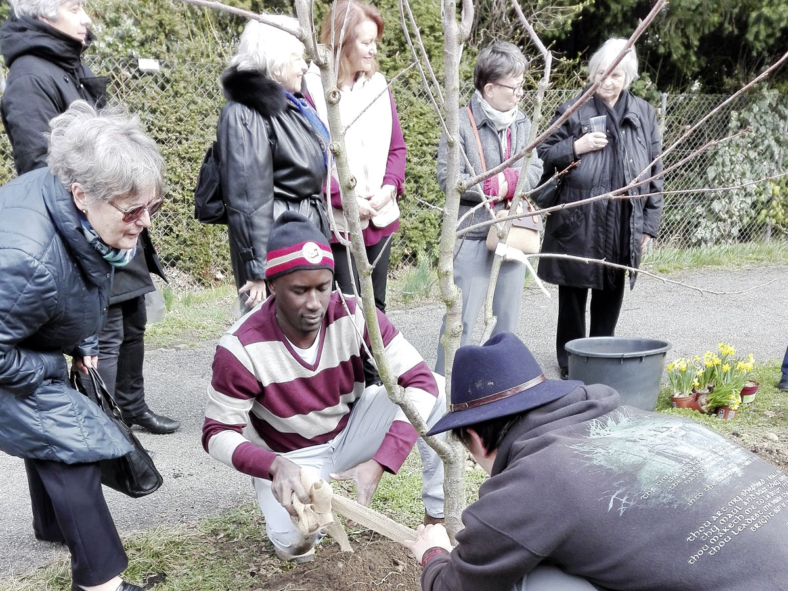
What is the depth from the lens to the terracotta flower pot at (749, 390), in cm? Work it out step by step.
Edges: (752, 380), (745, 404)
Real span parallel to the image plane ≈ 14.2 cm
Apparent span = √((752 - 745)² + (404 - 380)²) = 25 px
Focal length ≈ 770 px
Distance = focal length × real span / apparent span = 770 × 14.2 / 25 = 437.4 cm
